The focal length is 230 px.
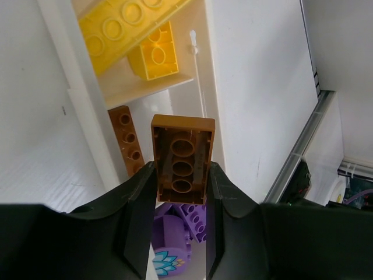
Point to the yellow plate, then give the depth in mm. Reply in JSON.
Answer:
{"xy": [119, 24], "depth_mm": 144}

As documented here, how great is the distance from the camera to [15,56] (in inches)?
5.47

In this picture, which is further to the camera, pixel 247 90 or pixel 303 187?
pixel 303 187

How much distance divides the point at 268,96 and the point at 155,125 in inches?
10.92

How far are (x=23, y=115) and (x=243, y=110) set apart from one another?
247 mm

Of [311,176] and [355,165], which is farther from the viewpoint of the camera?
[355,165]

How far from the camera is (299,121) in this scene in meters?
0.442

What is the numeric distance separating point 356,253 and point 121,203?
6.7 cm

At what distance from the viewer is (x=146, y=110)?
0.204 meters

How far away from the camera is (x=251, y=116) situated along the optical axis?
12.82 inches

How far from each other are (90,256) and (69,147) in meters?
0.147

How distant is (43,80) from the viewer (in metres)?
0.151

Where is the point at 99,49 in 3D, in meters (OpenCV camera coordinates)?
(-0.056, -0.060, 0.147)

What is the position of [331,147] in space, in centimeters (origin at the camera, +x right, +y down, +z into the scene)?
(37.9, 1.5, 59.1)

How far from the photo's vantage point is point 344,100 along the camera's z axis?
1.731ft

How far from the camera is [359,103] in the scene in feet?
1.679

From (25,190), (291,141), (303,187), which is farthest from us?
(303,187)

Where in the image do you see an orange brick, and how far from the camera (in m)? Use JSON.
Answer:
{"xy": [182, 153], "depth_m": 0.123}

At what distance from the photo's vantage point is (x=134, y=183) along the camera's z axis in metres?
0.101
